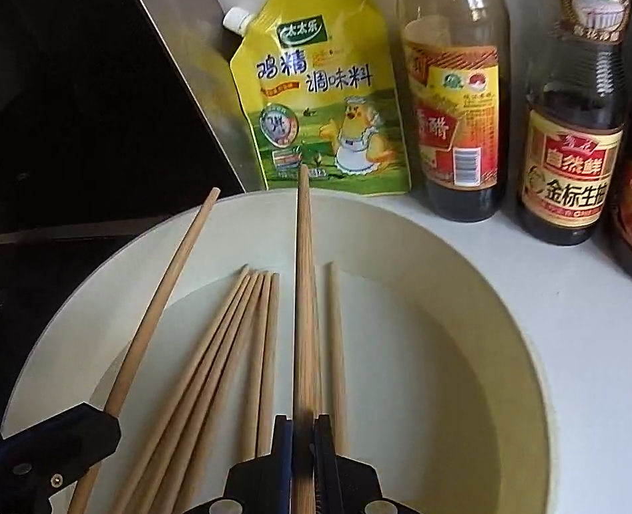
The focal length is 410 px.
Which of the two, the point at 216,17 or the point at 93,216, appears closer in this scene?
the point at 216,17

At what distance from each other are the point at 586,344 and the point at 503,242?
0.093 meters

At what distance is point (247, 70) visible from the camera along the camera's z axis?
300mm

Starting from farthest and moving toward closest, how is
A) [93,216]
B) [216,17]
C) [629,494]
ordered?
[93,216], [216,17], [629,494]

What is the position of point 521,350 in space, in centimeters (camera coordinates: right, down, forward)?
(7.9, 3.3, 14.1)

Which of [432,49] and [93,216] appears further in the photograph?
[93,216]

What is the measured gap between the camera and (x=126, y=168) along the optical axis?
33.3 centimetres

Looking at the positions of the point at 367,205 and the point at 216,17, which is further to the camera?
the point at 216,17

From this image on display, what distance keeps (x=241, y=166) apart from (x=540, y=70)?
9.06 inches

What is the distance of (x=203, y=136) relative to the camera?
0.945 ft

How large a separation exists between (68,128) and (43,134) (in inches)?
1.69

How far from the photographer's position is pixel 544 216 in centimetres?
24.6

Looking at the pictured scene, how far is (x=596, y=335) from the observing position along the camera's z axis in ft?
0.685

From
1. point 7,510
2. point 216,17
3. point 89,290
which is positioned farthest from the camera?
point 216,17

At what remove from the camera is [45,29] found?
8.67 inches

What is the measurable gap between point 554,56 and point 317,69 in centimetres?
16.8

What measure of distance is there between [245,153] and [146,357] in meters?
0.180

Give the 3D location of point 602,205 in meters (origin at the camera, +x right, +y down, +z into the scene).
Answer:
(0.192, -0.044, 0.228)

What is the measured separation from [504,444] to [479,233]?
0.163 m

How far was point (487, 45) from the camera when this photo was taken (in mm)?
187

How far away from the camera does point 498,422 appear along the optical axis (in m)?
0.169

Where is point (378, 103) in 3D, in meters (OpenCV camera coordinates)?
(0.046, -0.114, 0.286)

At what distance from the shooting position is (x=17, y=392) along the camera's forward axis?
7.65 inches
